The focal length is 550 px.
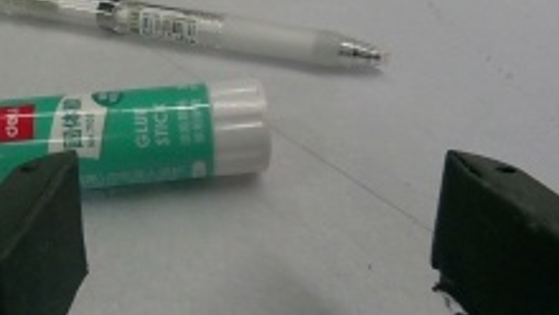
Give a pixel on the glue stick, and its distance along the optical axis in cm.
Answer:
(128,135), 13.1 cm

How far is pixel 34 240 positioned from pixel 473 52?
6.63 inches

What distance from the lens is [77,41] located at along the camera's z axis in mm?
183

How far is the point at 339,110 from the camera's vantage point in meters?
0.174

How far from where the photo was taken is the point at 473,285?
91mm

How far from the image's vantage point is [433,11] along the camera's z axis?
0.211m

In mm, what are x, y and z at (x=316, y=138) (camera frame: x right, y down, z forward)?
(10, -6, 167)

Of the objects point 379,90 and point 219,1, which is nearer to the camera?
point 379,90

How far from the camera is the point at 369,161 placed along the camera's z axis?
163mm

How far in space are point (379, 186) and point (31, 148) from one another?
93mm

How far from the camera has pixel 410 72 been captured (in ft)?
0.619

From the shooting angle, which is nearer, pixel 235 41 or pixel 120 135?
pixel 120 135

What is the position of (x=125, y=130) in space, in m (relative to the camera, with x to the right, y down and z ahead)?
(-0.038, -0.007, 0.131)

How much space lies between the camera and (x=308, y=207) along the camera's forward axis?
151 mm

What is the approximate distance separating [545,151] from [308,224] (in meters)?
0.077

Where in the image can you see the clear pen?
[168, 19]

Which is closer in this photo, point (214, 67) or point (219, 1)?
point (214, 67)

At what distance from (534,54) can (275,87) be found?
0.300 ft

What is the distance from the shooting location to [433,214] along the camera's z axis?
0.154 metres
